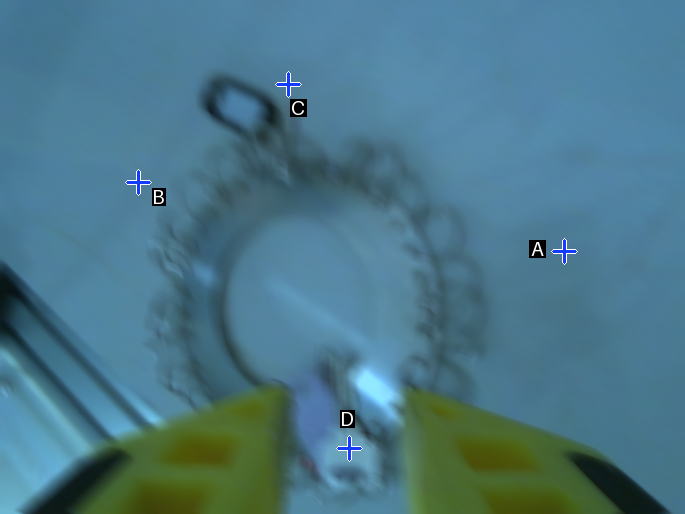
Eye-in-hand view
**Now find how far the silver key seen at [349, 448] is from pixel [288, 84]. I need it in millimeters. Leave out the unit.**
168

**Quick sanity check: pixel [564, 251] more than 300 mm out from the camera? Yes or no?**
No.

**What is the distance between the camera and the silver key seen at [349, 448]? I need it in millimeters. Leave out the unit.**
184

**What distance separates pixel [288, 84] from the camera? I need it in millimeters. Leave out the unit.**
197

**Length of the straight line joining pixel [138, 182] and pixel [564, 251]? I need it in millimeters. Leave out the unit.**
222

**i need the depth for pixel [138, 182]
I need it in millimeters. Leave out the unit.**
243

